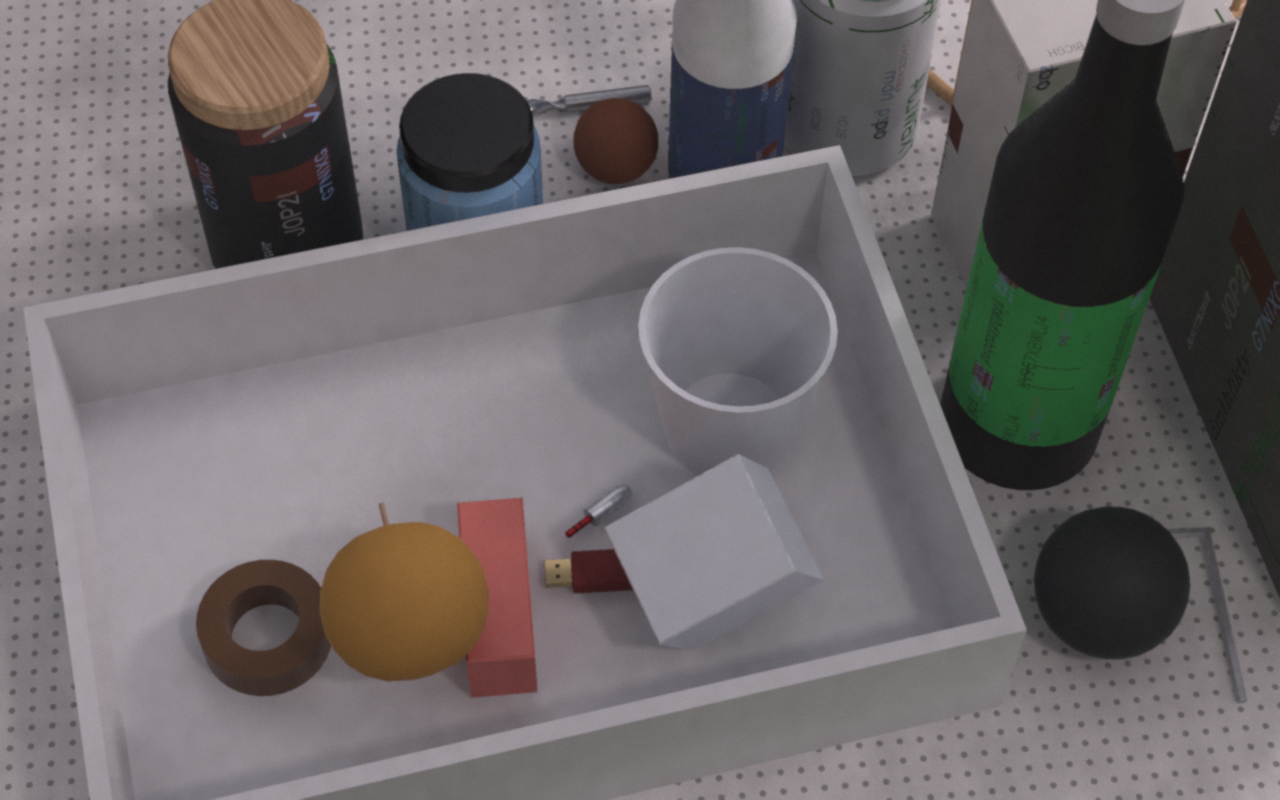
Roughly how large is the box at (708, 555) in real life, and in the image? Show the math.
True size ≈ 7.6 cm
Edges: (636, 594), (789, 512)
Size in the image = sqrt((789 - 636)^2 + (594 - 512)^2) = 174 px
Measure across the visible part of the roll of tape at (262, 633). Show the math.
True size ≈ 6.1 cm
Edges: (250, 561), (273, 694)
Size in the image = sqrt((273 - 250)^2 + (694 - 561)^2) = 135 px
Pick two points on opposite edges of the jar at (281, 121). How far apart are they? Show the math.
True size ≈ 7.3 cm
Edges: (181, 141), (343, 109)
Size in the image = sqrt((343 - 181)^2 + (141 - 109)^2) = 165 px
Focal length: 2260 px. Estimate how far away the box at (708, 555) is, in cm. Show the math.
Distance from the camera = focal length * true size / size in the image = 2260 * 7.6 / 174 = 98.7 cm
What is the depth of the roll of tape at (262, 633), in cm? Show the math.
Distance from the camera = focal length * true size / size in the image = 2260 * 6.1 / 135 = 102.1 cm
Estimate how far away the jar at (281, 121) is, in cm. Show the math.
Distance from the camera = focal length * true size / size in the image = 2260 * 7.3 / 165 = 100.0 cm
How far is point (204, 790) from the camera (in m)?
0.96
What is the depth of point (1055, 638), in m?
1.00
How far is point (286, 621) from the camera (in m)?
1.00
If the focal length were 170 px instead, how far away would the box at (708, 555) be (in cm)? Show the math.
Distance from the camera = focal length * true size / size in the image = 170 * 7.6 / 174 = 7.4 cm
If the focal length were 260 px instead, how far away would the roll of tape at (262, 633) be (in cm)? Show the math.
Distance from the camera = focal length * true size / size in the image = 260 * 6.1 / 135 = 11.7 cm
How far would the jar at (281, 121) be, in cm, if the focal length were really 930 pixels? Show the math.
Distance from the camera = focal length * true size / size in the image = 930 * 7.3 / 165 = 41.1 cm
